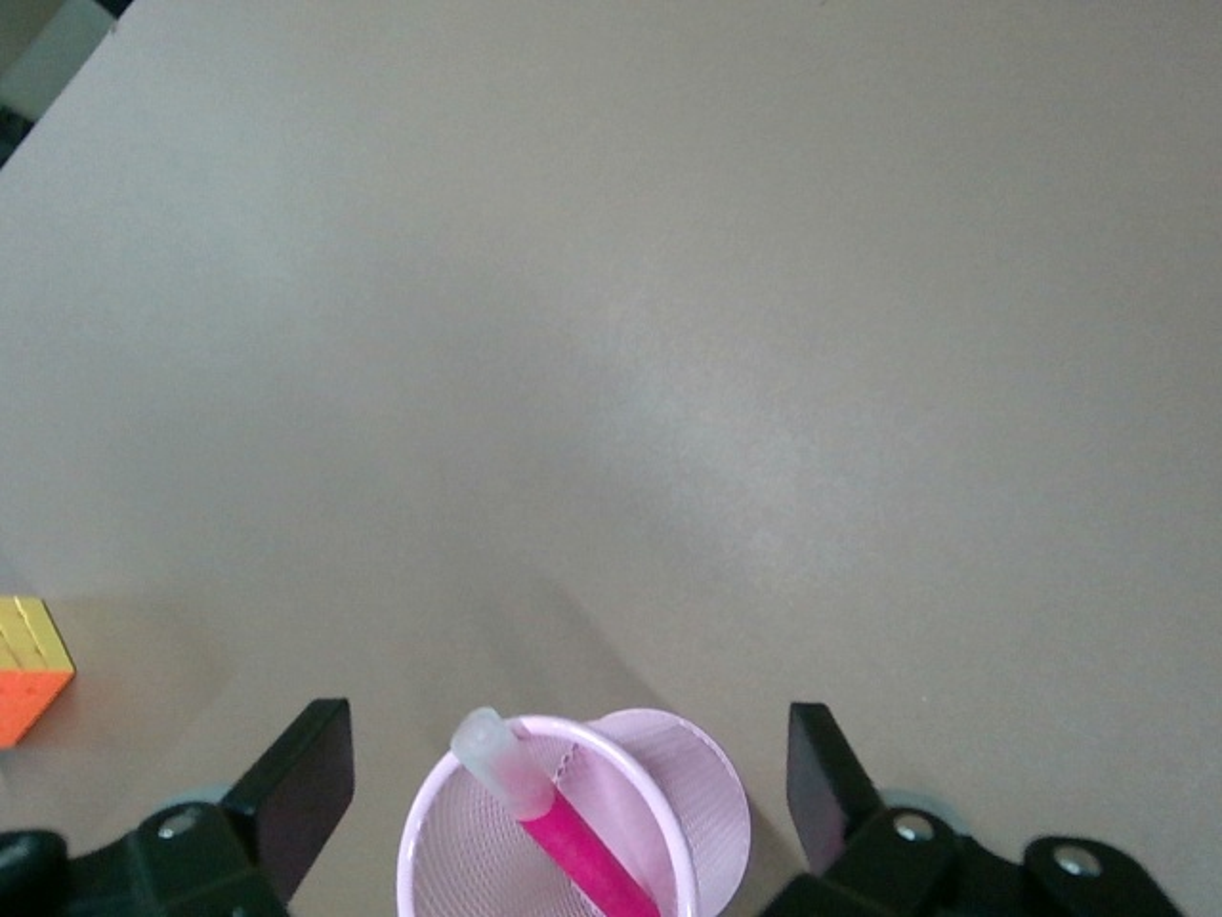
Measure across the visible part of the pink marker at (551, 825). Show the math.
Physical span ~ 1.4 cm
Opposite edges: (535, 839), (572, 809)
Span in the image = sqrt((572 - 535)**2 + (839 - 809)**2) = 48 px
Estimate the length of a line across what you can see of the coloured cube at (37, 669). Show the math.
Physical span ~ 6.8 cm
Opposite edges: (37, 598), (37, 719)
Span in the image = 719 - 598 = 121 px
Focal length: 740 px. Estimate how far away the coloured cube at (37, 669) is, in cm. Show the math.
Distance from the camera = focal length * physical span / span in the image = 740 * 6.8 / 121 = 41.6 cm
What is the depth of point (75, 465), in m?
0.453
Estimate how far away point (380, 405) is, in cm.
37.8
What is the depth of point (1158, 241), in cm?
26.6
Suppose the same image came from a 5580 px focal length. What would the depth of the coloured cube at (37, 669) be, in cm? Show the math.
Distance from the camera = focal length * physical span / span in the image = 5580 * 6.8 / 121 = 313.6 cm
